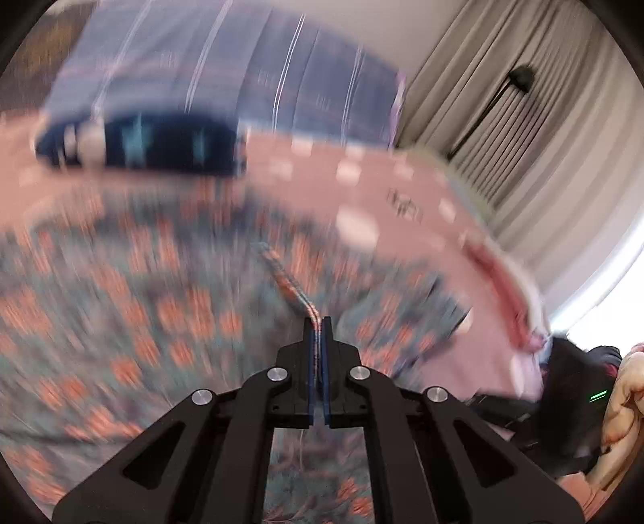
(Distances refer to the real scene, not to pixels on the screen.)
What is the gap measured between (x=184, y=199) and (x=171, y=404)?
16.2 centimetres

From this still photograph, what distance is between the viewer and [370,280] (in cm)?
25.6

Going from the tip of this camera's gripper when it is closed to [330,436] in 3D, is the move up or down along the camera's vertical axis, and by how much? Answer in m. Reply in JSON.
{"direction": "down", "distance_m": 0.084}

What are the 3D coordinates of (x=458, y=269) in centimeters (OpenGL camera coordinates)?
(24.2, -1.2, -38.3)

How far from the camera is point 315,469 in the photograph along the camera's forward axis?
11.7 centimetres

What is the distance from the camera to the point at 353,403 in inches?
2.70

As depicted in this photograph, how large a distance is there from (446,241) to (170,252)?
19.32 inches

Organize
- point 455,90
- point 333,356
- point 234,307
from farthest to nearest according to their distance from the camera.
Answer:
point 455,90 → point 234,307 → point 333,356

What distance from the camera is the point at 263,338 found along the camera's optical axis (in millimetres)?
176

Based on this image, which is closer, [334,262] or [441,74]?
[334,262]

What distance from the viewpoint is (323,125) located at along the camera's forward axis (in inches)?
33.45

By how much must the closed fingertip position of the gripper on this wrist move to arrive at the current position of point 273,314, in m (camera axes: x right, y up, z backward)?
(-0.036, -0.007, -0.064)

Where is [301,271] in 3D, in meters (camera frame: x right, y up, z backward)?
(-0.017, -0.009, -0.238)

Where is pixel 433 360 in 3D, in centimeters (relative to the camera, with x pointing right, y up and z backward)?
(12.5, -10.8, -23.5)

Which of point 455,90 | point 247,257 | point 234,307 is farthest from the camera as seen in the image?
point 455,90

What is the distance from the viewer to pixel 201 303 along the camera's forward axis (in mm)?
173

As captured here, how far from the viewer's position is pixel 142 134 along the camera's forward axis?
0.212 metres

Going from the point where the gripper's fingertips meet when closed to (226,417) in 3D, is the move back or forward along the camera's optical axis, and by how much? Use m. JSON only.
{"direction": "back", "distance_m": 0.070}

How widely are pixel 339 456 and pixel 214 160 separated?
0.315 meters

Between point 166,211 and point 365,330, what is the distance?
0.201 m

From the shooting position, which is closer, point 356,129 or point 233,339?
point 233,339

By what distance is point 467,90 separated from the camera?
0.915m

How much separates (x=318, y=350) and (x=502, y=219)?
48.39 inches

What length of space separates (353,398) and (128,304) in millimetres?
162

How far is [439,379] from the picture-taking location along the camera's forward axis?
0.730ft

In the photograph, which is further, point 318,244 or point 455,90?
point 455,90

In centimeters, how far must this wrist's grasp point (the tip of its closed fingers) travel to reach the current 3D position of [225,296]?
9.4
